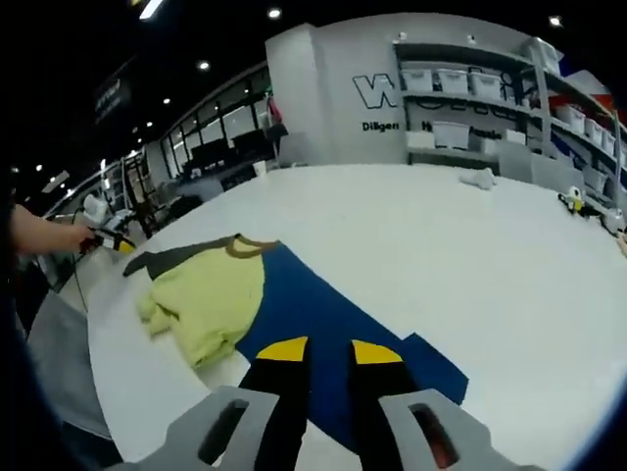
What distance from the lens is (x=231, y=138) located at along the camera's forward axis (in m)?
3.40

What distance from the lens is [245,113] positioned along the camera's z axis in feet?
10.82

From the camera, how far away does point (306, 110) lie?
218.1 centimetres

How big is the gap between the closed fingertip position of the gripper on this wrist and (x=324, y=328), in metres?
0.10

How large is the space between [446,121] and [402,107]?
2.440ft

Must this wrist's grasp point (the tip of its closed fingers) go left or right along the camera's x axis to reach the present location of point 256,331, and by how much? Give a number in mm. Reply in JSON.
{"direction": "left", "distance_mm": 95}

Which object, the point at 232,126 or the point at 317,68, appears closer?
the point at 317,68

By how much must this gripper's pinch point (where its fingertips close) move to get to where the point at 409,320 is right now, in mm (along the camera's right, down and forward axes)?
(84, 29, 83)

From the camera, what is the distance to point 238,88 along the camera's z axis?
9.857 feet

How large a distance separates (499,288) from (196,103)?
18.679 ft

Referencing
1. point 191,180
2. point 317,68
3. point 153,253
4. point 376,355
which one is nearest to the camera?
point 376,355

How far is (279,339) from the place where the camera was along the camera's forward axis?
214 millimetres

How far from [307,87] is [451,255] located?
8.657ft

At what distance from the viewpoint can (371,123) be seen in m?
2.19

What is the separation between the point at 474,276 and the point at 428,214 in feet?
0.69

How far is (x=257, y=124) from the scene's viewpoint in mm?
3348

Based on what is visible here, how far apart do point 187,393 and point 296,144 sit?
8.315 feet

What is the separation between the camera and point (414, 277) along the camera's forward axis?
26.7cm

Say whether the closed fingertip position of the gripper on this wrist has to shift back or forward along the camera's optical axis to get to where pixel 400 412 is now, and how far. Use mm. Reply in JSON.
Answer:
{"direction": "back", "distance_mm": 79}

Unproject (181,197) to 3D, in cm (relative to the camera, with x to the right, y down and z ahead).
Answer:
(-206.9, -69.4, 241.0)

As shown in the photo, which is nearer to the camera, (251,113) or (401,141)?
(401,141)

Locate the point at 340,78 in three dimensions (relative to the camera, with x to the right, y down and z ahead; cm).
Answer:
(18.6, -208.6, 197.5)

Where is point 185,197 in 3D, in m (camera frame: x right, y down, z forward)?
(-1.959, -0.675, 2.375)

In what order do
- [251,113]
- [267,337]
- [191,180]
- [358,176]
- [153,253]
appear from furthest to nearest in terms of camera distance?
[251,113]
[191,180]
[358,176]
[153,253]
[267,337]

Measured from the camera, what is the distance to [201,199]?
7.616 ft

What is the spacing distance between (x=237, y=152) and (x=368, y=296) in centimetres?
342.1

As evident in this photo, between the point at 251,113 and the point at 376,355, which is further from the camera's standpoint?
the point at 251,113
